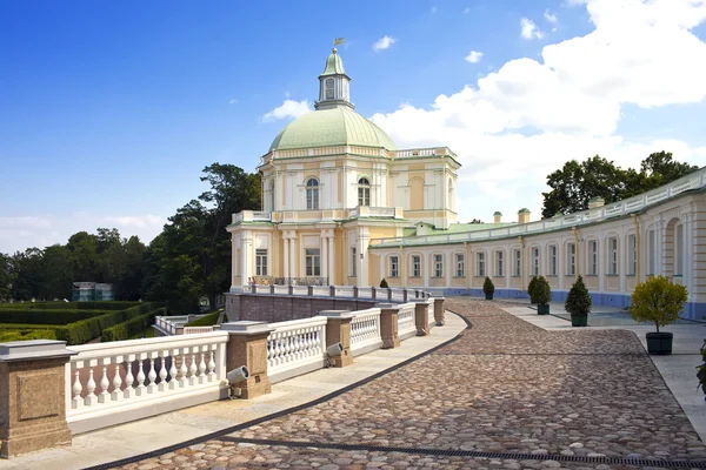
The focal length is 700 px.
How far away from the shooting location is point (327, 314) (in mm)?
13844

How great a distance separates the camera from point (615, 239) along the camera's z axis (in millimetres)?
30953

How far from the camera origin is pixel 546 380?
11555mm

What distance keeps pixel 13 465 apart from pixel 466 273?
41.1 meters

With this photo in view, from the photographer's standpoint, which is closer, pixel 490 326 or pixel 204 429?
pixel 204 429

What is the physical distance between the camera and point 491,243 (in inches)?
1725

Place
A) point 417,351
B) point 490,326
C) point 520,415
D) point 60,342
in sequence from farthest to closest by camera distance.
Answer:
point 490,326
point 417,351
point 520,415
point 60,342

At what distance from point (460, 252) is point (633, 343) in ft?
100

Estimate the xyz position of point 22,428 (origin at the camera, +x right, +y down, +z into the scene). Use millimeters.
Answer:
(-3276, 1921, 6957)

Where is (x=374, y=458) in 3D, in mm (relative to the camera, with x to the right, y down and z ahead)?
(215, 2215, 6926)

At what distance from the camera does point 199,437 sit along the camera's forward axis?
7770mm

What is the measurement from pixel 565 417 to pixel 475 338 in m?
10.2

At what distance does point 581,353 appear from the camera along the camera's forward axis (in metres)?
15.0

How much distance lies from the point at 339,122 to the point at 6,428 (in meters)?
53.9

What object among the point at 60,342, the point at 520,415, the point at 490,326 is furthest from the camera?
the point at 490,326

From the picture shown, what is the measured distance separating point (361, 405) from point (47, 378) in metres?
4.18

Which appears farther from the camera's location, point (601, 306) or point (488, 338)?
point (601, 306)

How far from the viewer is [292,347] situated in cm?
1226

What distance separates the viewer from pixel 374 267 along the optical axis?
53.0 meters

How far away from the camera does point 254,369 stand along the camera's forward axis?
10273 mm

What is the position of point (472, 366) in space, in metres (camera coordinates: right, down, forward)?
(2.29, 2.52, 13.46)

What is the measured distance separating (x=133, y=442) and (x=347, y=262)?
157 feet

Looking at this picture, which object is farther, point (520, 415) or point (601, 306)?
point (601, 306)
